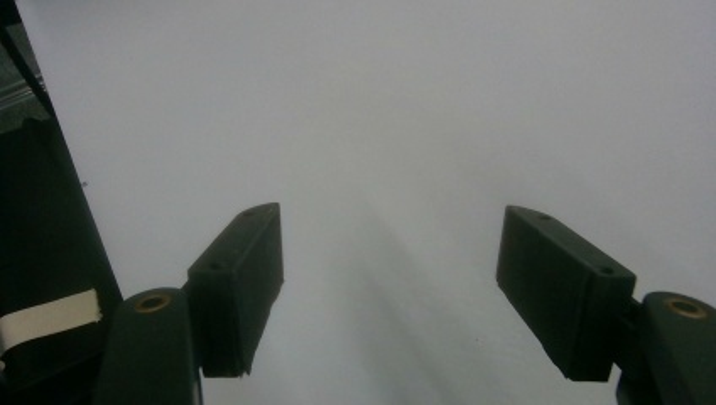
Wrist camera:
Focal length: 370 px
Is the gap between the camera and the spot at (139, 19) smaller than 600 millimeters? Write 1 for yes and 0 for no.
1

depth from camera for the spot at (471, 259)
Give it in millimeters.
177 millimeters

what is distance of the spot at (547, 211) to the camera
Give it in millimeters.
188 millimeters

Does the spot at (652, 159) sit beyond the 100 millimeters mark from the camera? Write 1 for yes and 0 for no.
1

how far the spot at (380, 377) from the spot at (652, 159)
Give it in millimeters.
187 millimeters

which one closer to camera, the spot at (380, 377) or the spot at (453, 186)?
the spot at (380, 377)

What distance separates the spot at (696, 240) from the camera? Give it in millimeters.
179 millimeters

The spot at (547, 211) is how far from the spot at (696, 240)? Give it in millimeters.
71 millimeters

